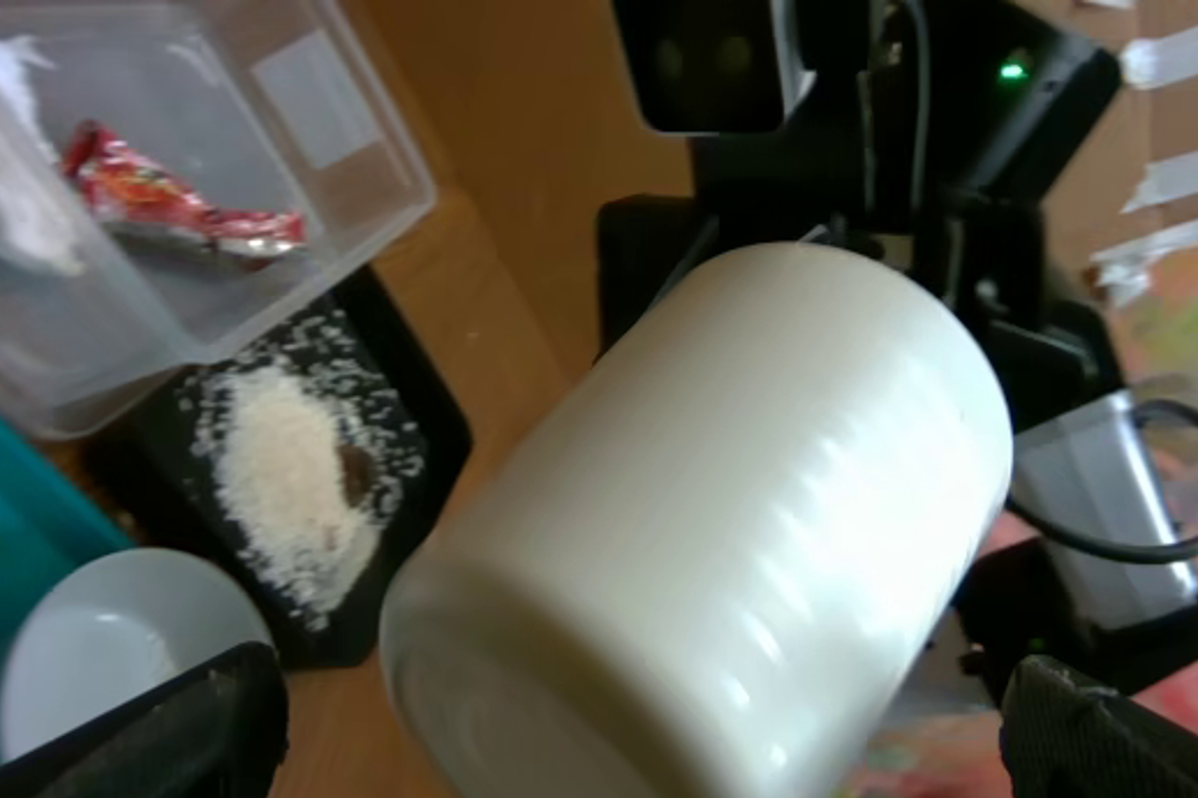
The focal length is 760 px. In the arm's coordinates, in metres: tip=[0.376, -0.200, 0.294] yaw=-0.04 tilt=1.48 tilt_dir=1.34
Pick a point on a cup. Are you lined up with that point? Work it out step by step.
Cup: at (701, 510)
Spot straight below the gripper: left of the image
Offset right in the image ≈ -0.011 m, ignoring height (the point only appears right of the landing spot because of the viewpoint)
Offset up in the image ≈ 0.016 m
Image right, in the arm's axes = (cos(yaw), sin(yaw)) = (cos(-0.04), sin(-0.04)) = (0.999, -0.040)
Image up, in the arm's axes = (-sin(yaw), cos(yaw)) = (0.040, 0.999)
Move = offset right * image right + offset up * image up = -0.011 * (0.999, -0.040) + 0.016 * (0.040, 0.999) = (-0.010, 0.016) m
Target = tip + move = (0.376, -0.200) + (-0.010, 0.016) = (0.366, -0.184) m
Distance to move = sqrt((-0.010)^2 + 0.016^2) = 0.019 m
Lined up (within 0.02 m)? 0.019 < 0.02, so yes
